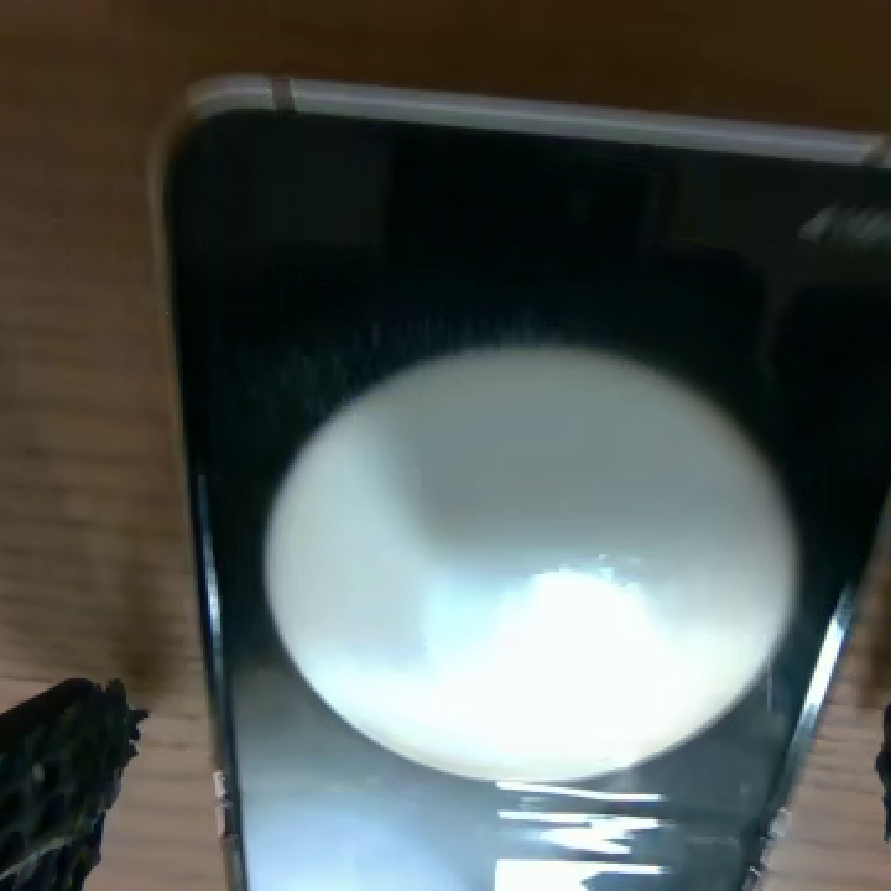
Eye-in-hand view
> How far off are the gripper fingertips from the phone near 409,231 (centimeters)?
approx. 5.9 cm
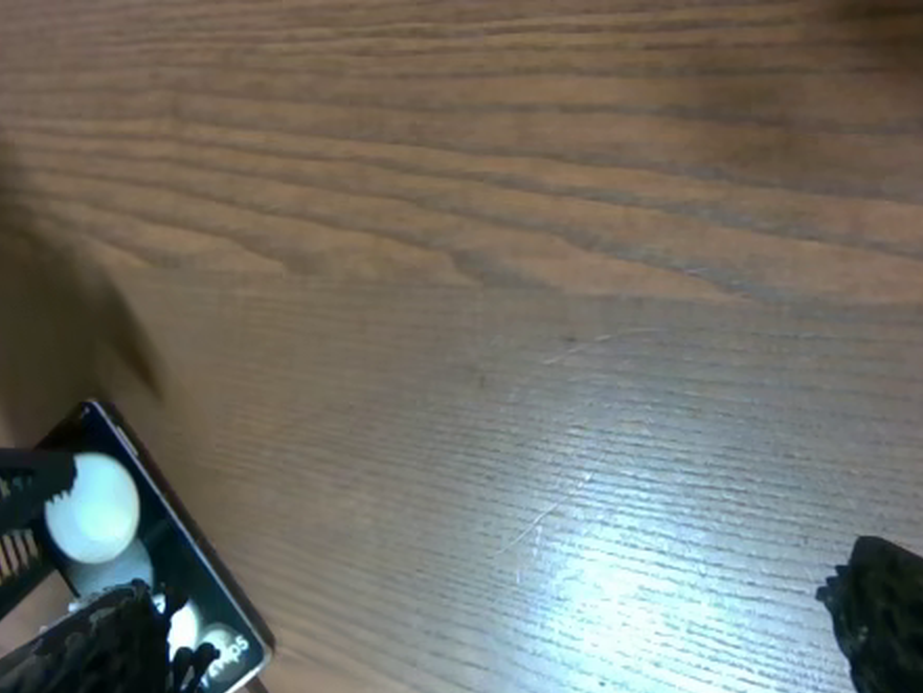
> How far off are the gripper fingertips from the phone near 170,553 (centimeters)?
approx. 29.0 cm
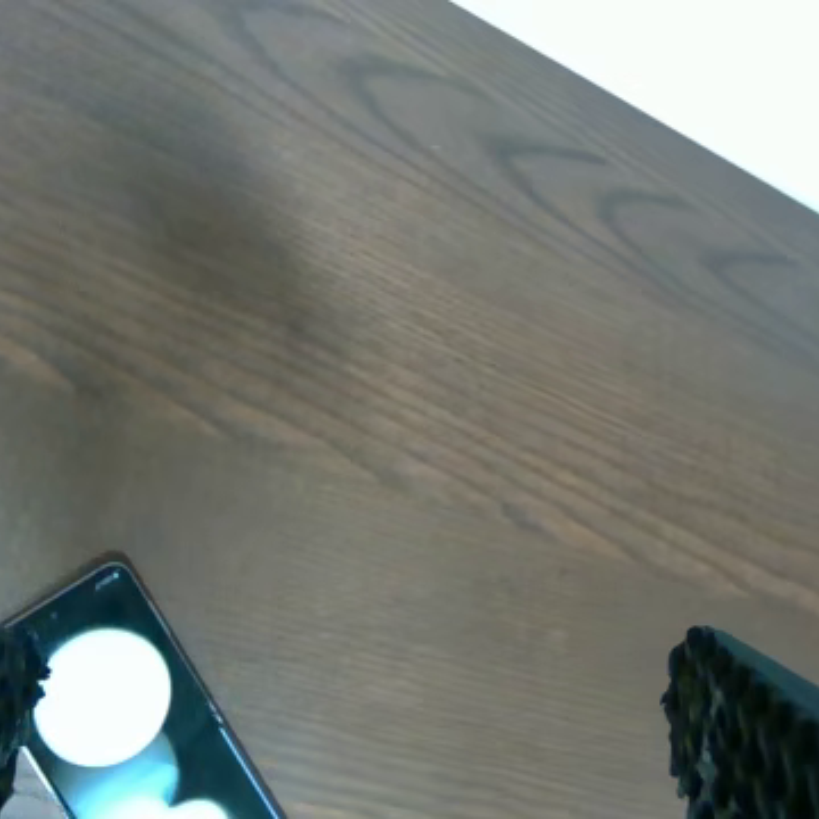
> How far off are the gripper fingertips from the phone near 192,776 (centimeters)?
approx. 27.2 cm
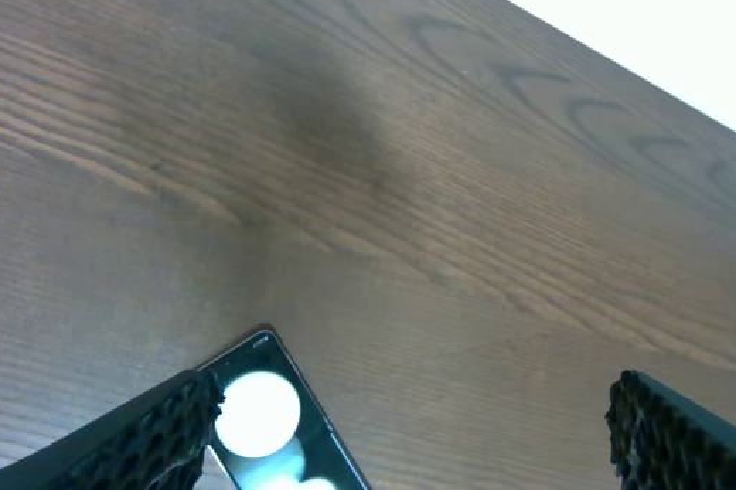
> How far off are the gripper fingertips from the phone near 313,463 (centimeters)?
approx. 27.2 cm
